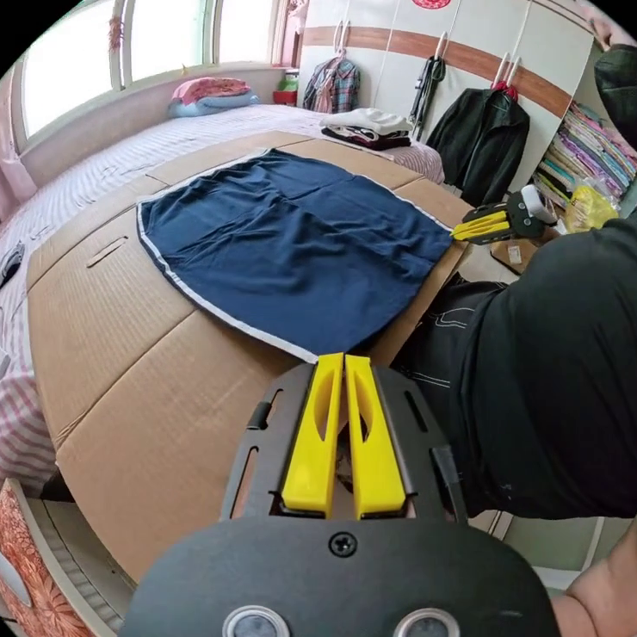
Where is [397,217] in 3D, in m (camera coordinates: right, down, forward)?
(0.191, -0.257, 0.567)

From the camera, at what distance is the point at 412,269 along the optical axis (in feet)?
1.479

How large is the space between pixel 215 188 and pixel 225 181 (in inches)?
1.91

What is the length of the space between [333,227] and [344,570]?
51.9 cm

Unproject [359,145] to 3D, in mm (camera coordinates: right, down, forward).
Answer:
(181, -851, 1032)

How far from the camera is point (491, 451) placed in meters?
0.214

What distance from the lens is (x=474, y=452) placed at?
0.765 feet

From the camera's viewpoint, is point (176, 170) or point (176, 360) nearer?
point (176, 360)

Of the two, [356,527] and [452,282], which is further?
[452,282]

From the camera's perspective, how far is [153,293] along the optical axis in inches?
14.62

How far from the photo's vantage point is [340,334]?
13.76 inches

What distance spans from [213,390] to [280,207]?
0.414 m

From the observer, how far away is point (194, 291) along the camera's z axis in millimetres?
370

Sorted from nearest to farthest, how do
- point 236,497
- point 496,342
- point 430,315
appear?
point 236,497 → point 496,342 → point 430,315

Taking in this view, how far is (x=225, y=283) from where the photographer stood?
0.383 metres

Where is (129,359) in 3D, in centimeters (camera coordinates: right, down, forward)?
(-28.2, 4.9, 29.6)

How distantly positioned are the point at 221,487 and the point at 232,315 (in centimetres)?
23.1

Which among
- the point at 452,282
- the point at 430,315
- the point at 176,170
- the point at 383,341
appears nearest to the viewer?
the point at 383,341

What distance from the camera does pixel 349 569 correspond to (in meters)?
0.033

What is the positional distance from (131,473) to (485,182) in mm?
2435

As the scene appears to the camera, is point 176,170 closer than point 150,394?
No

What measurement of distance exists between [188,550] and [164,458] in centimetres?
26.6

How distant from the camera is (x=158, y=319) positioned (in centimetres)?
34.1
